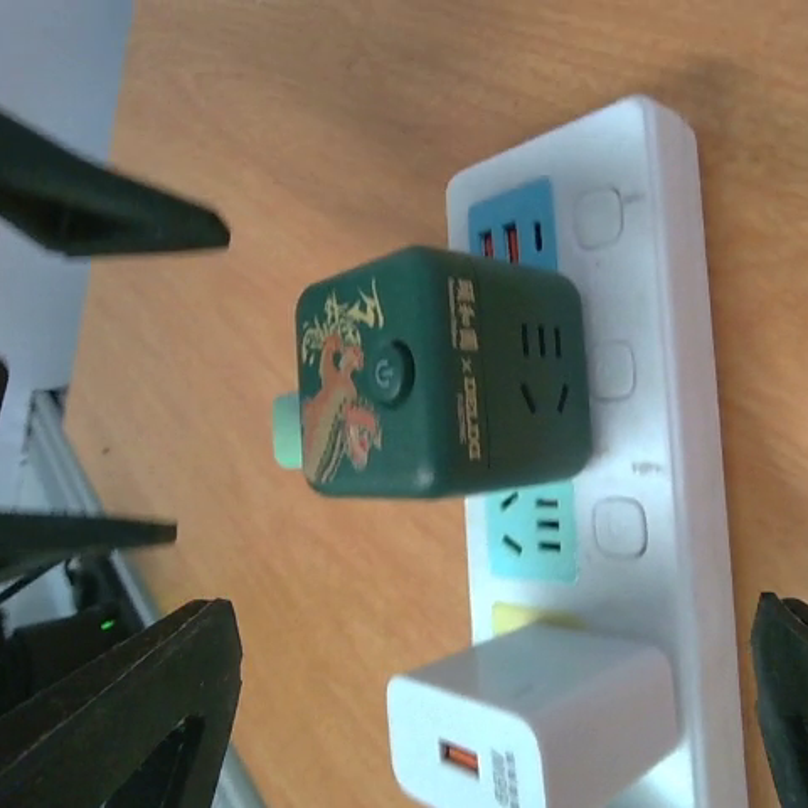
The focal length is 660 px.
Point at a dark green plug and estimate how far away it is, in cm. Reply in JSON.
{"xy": [445, 371], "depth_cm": 14.1}
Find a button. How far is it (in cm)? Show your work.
Pixel: (620, 526)
Edge pixels: (617, 496), (622, 557)
Apparent size = √((622 − 617)² + (557 − 496)²) = 61 px
Actual size ≈ 1.6 cm
Distance = focal length × actual size / apparent size = 660 × 1.6 / 61 = 17.3 cm
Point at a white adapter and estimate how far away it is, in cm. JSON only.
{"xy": [546, 716], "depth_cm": 13.3}
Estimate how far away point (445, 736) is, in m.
0.146
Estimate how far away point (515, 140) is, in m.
0.239
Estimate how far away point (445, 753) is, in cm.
14.7
